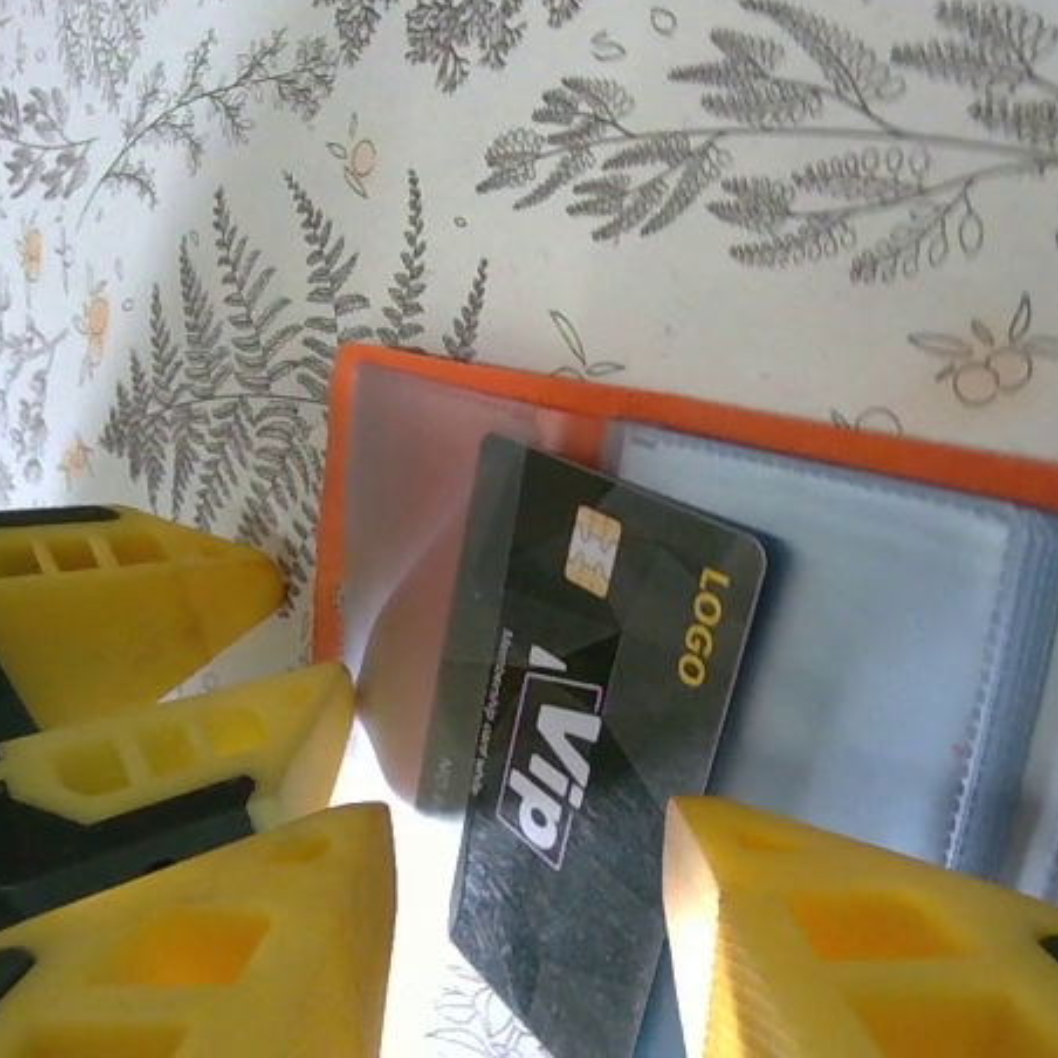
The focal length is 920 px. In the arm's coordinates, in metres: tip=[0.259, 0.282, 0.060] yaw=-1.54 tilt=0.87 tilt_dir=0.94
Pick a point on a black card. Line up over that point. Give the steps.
Black card: pixel (602, 595)
Going straight down, the gripper lands at: (706, 778)
Error right in the picture ≈ -0.014 m
Error up in the picture ≈ 0.022 m
Picture right, in the arm's axes = (cos(yaw), sin(yaw)) = (cos(-1.54), sin(-1.54)) = (0.031, -1.000)
Picture up, in the arm's axes = (-sin(yaw), cos(yaw)) = (1.000, 0.031)
Move = error right * picture right + error up * picture up = -0.014 * (0.031, -1.000) + 0.022 * (1.000, 0.031) = (0.022, 0.015) m
Goal = tip + move = (0.259, 0.282) + (0.022, 0.015) = (0.281, 0.297) m
Distance to move = sqrt(0.022^2 + 0.015^2) = 0.027 m
Lined up before moving (within 0.02 m)? 0.027 >= 0.02, so no
